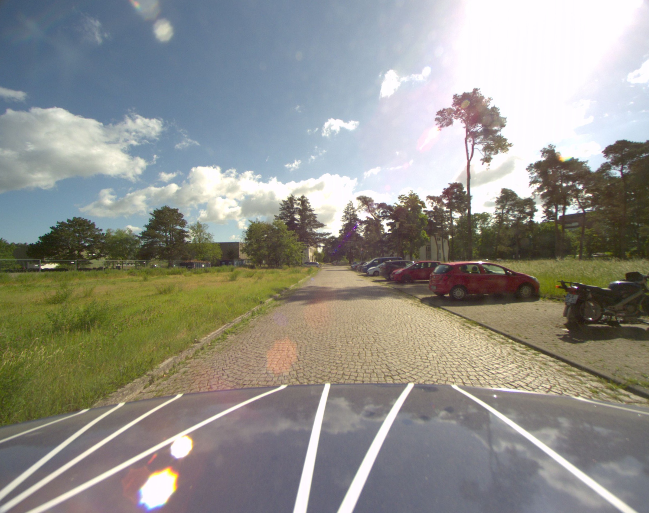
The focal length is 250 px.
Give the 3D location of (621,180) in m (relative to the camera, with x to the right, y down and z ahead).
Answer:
(47.26, -11.99, 38.52)

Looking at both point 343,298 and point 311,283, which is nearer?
point 343,298

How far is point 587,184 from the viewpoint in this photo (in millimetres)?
39437

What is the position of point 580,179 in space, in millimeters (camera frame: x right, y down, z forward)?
(44019, -13159, 41818)

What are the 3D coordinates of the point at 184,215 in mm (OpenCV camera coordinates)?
(-45258, -13169, 80788)

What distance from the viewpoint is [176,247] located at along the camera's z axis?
71815mm

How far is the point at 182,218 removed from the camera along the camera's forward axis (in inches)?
3125

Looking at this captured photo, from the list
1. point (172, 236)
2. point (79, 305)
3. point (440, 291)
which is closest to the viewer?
point (440, 291)

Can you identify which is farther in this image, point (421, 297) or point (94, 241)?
point (94, 241)

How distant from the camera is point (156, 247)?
6820 centimetres

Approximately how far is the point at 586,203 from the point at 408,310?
6804 cm

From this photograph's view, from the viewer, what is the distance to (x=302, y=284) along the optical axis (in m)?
18.6

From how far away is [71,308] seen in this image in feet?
27.9

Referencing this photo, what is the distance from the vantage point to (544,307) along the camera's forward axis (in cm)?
860

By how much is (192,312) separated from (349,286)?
1093 centimetres

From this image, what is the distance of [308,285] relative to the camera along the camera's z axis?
17.4 metres

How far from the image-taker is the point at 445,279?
30.5ft

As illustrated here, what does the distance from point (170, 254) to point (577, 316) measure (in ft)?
266

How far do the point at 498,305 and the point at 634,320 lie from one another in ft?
13.3

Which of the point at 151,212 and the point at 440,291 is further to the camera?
the point at 151,212

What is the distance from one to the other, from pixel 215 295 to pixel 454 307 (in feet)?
33.6

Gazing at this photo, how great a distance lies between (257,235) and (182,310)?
42.4 m

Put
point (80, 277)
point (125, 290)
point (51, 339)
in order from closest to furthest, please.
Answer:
point (51, 339), point (125, 290), point (80, 277)
